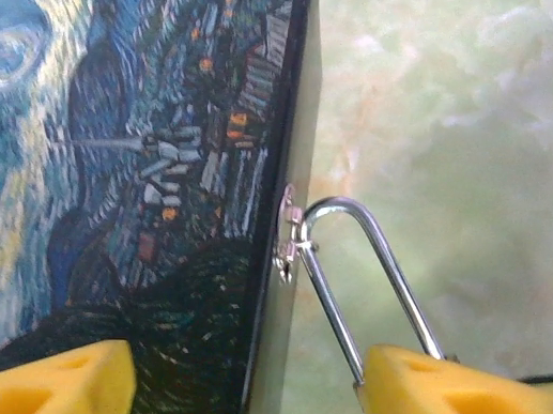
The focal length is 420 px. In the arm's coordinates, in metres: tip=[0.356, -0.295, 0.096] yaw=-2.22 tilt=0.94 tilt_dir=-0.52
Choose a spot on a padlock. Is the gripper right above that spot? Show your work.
Padlock: pixel (400, 285)
Spot straight below the gripper: (246, 338)
Offset right in the picture ≈ 0.047 m
Offset up in the picture ≈ 0.028 m
Picture right, in the arm's axes = (cos(yaw), sin(yaw)) = (cos(-2.22), sin(-2.22)) = (-0.605, -0.797)
Picture up, in the arm's axes = (-sin(yaw), cos(yaw)) = (0.797, -0.605)
Move = offset right × picture right + offset up × picture up = 0.047 × (-0.605, -0.797) + 0.028 × (0.797, -0.605) = (-0.006, -0.054) m
Goal = tip + move = (0.356, -0.295) + (-0.006, -0.054) = (0.350, -0.349) m
Length of the move = √((-0.006)² + (-0.054)²) = 0.054 m
Lined up (within 0.02 m)? 0.054 ≥ 0.02, so no
